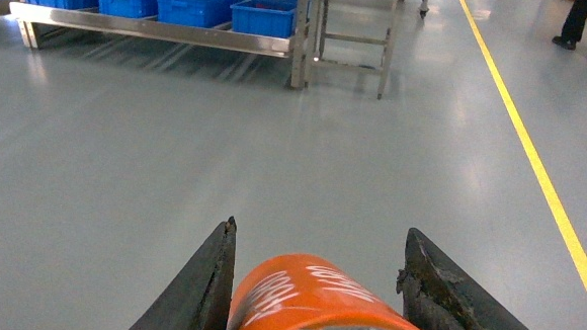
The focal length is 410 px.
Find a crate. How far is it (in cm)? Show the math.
Pixel: (268, 15)
Edges: (233, 13), (295, 18)
Size in pixels = √((295 − 233)² + (18 − 13)²) = 62 px
Real size ≈ 35.0 cm
Depth = focal length × real size / size in pixels = 410 × 35.0 / 62 = 231.5 cm
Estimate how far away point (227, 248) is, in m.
0.083
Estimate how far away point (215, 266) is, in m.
0.077
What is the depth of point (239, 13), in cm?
230.4
